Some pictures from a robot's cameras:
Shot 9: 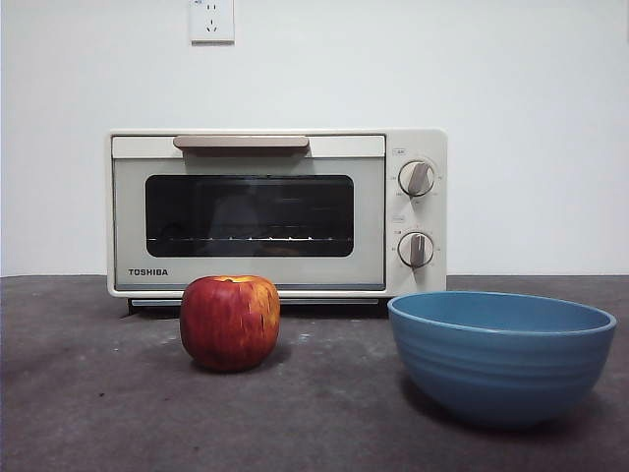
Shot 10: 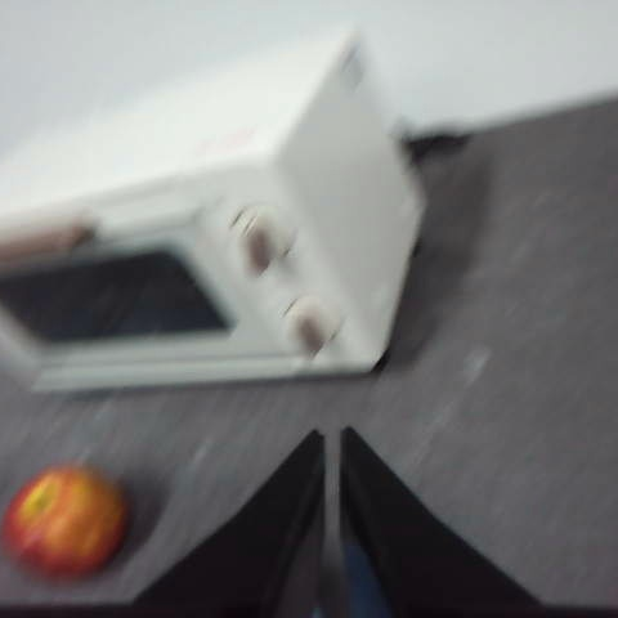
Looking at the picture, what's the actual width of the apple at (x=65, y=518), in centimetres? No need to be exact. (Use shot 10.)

8

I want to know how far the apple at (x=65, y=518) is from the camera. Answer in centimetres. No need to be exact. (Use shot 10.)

37

